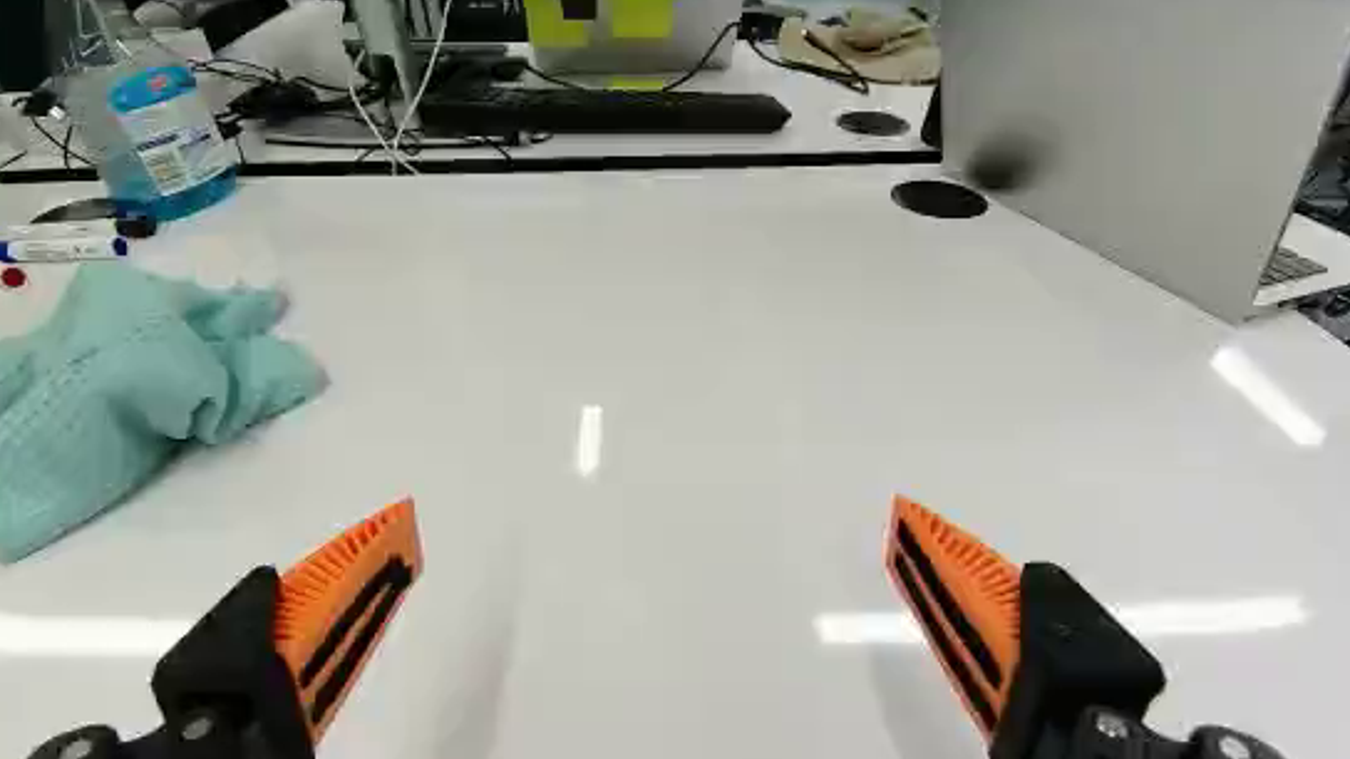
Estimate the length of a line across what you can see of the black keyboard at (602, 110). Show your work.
Physical size: about 42.8 cm
Opposite edges: (420, 112), (785, 109)
Size in pixels = sqrt((785 - 420)^2 + (112 - 109)^2) = 365 px
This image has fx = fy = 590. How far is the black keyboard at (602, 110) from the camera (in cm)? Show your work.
Depth = focal length * physical size / size in pixels = 590 * 42.8 / 365 = 69.2 cm
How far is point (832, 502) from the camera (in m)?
0.281
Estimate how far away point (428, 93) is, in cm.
70.5
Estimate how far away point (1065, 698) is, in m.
0.109
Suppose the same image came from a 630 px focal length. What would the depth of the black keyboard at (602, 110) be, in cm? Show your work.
Depth = focal length * physical size / size in pixels = 630 * 42.8 / 365 = 73.9 cm
